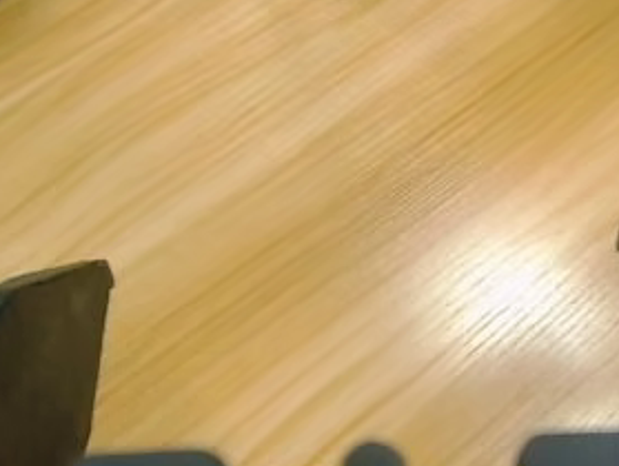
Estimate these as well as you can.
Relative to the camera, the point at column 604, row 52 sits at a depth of 34.4 cm.
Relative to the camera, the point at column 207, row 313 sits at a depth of 29.5 cm.
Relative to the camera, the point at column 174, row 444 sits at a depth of 28.0 cm.
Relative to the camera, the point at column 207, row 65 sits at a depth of 32.5 cm.
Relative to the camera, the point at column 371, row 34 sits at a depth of 33.6 cm.
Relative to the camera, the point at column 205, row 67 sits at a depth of 32.5 cm.
